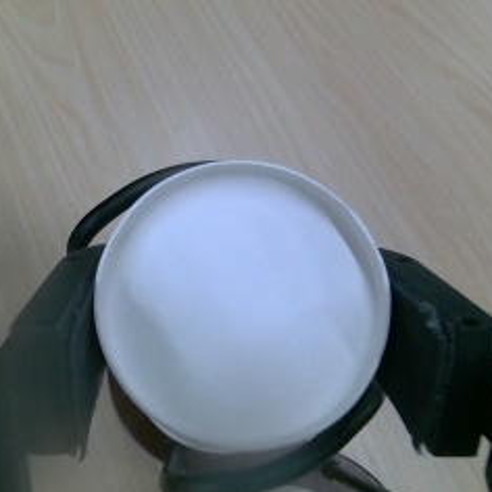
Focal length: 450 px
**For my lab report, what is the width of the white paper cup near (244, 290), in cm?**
5.3 cm wide.

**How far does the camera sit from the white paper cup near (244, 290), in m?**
0.082 m or so.

